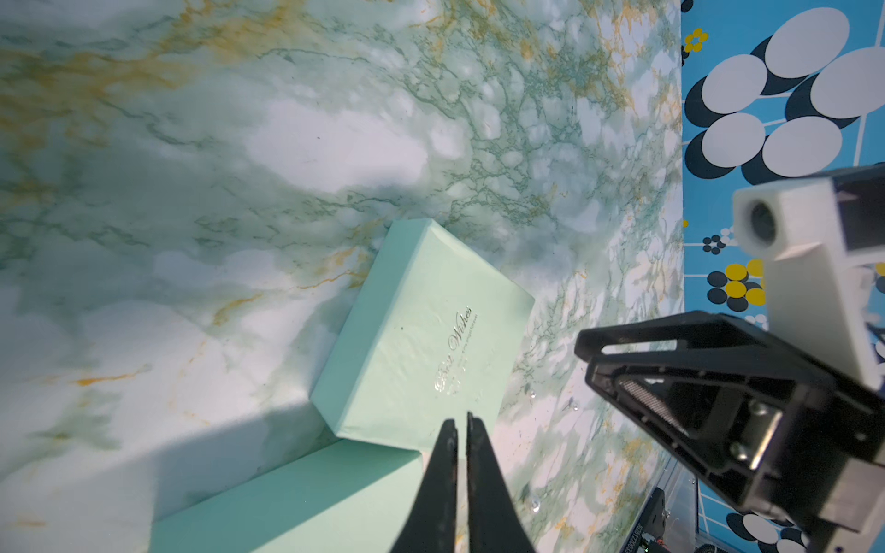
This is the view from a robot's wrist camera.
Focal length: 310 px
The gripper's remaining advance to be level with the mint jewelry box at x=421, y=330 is 5.1 cm.
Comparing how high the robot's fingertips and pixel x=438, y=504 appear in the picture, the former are higher.
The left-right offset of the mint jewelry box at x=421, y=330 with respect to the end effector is 1.4 cm to the left.
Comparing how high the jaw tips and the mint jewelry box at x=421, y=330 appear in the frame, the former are lower.
